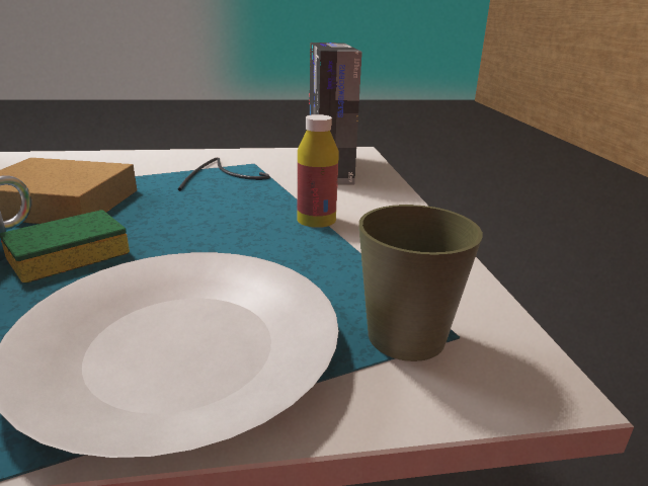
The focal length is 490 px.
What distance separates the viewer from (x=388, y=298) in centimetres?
35.5

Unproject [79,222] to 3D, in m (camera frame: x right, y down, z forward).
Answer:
(-0.262, -0.022, 0.527)

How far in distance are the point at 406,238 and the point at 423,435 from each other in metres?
0.16

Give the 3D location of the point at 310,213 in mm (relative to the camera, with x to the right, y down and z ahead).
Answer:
(-17, -36, 598)

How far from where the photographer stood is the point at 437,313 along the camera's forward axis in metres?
0.36

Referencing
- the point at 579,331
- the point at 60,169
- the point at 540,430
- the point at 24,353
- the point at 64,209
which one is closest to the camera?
the point at 540,430

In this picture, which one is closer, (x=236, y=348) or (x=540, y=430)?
(x=540, y=430)

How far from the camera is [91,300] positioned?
419mm

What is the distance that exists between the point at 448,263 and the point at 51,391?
277mm

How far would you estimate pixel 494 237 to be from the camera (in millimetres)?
2038

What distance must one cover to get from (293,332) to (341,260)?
0.15 m

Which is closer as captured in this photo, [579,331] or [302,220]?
[302,220]

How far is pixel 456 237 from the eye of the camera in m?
0.39

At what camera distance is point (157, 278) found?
456 mm

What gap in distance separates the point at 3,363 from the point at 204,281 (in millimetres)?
171

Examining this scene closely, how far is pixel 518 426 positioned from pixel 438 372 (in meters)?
0.07

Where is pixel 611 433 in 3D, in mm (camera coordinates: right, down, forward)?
(193, 128, 330)

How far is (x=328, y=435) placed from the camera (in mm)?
315

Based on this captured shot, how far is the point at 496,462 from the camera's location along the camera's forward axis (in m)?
0.33

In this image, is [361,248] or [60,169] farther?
[60,169]

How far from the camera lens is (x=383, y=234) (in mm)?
404

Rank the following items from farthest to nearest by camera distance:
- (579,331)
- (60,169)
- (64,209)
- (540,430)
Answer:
(579,331) > (60,169) > (64,209) > (540,430)

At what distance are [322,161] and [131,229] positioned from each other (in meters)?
0.24
